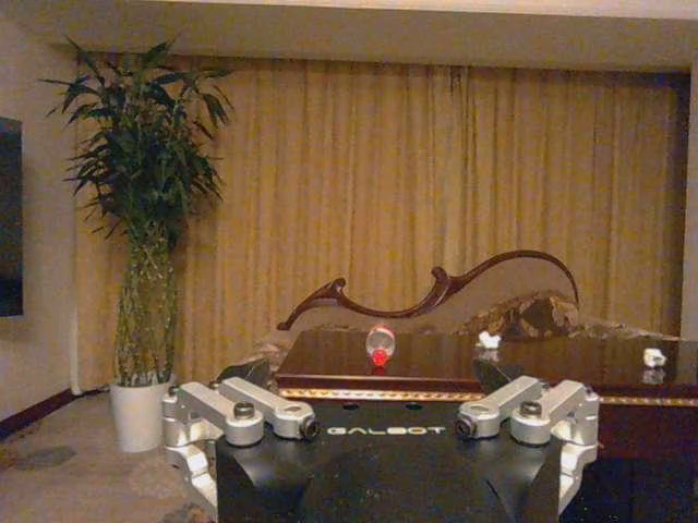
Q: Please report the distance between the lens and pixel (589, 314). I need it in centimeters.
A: ~293 cm.
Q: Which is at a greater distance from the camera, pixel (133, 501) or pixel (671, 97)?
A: Pixel (671, 97).
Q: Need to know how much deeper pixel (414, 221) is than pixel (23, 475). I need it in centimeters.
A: ~97 cm.
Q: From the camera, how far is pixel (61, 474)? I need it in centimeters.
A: ~194 cm.
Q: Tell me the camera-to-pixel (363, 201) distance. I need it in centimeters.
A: ~290 cm.
